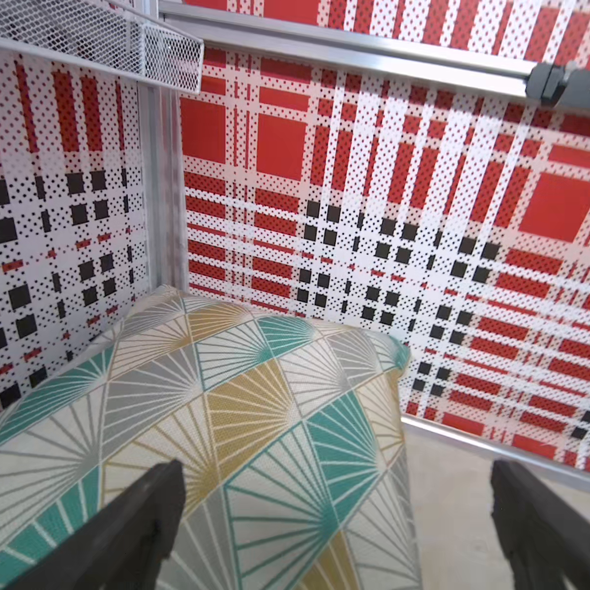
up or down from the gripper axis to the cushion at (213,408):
down
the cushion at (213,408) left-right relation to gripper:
left
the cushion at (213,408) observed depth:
255 millimetres
